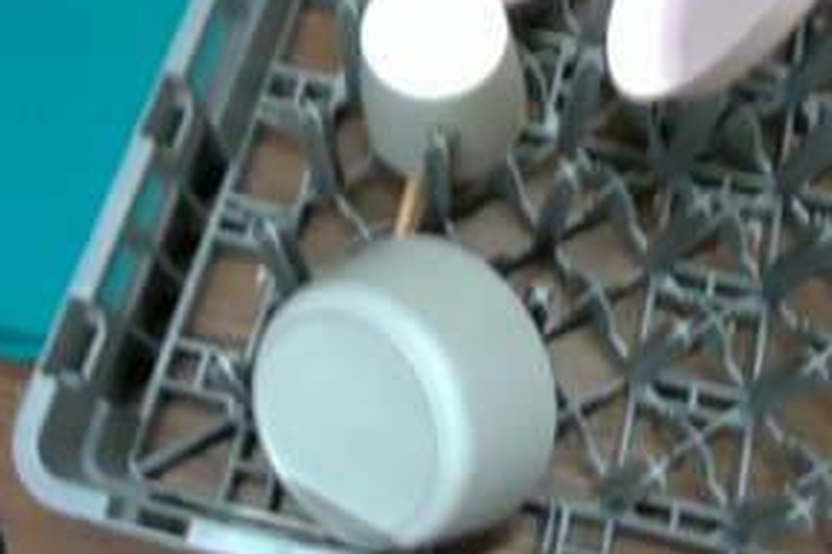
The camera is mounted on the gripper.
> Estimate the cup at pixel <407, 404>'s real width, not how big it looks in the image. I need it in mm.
101 mm or so.
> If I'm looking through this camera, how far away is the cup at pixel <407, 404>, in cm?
I'd estimate 29.8 cm.
